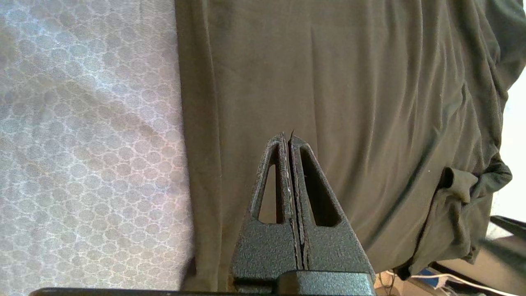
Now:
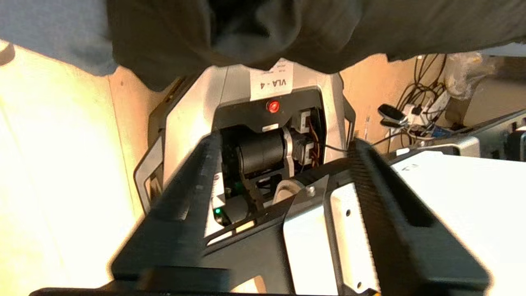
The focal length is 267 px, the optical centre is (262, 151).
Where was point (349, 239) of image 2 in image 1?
out of view
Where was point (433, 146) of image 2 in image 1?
out of view
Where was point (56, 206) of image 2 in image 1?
out of view
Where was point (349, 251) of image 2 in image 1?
out of view
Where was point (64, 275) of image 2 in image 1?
out of view
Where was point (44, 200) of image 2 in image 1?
out of view
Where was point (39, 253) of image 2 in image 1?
out of view
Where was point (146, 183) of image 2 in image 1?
out of view
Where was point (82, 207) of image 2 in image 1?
out of view
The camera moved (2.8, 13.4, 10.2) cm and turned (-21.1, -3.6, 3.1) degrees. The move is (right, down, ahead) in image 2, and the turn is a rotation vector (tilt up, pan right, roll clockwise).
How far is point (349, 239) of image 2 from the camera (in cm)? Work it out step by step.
Same point in image 1: out of view, so can't triangulate
Estimated depth ≈ 30.2 cm
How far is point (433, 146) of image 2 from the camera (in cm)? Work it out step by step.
Same point in image 1: out of view, so can't triangulate
Estimated depth ≈ 39.8 cm
